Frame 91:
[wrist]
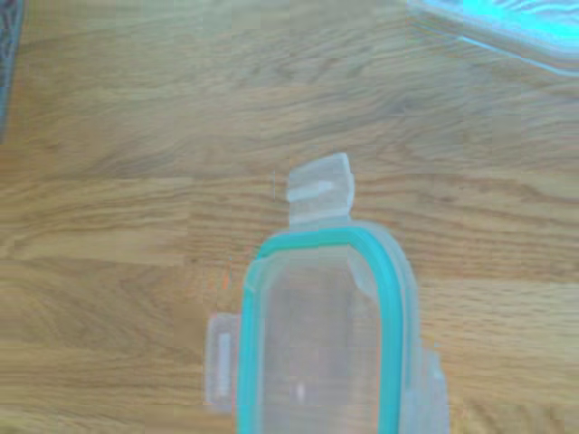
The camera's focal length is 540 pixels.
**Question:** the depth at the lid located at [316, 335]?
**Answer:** 0.264 metres.

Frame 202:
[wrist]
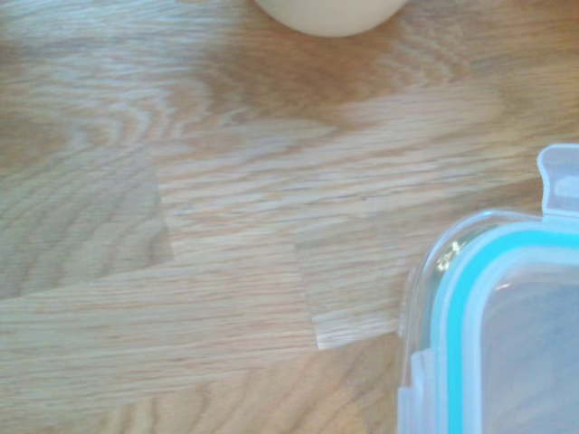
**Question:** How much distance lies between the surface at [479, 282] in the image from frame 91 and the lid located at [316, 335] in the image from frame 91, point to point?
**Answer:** 0.080 metres.

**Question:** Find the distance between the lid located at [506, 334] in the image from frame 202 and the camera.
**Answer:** 0.238 metres.

